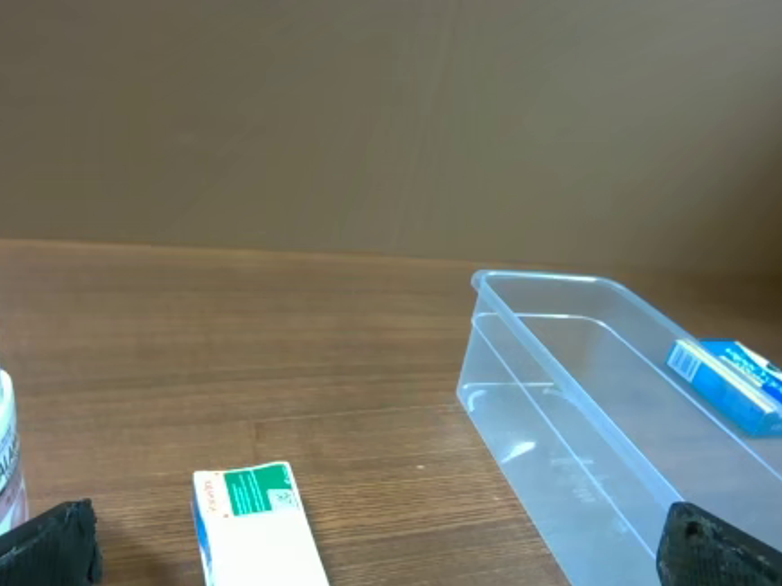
The approach-axis offset between the TCP and the box at (266,585) is ten centimetres.
The TCP, moving up or down in the tool frame to center on the box at (266,585), needs to go fourteen centimetres down.
The TCP must translate sideways to align with the box at (266,585), by five centimetres left.
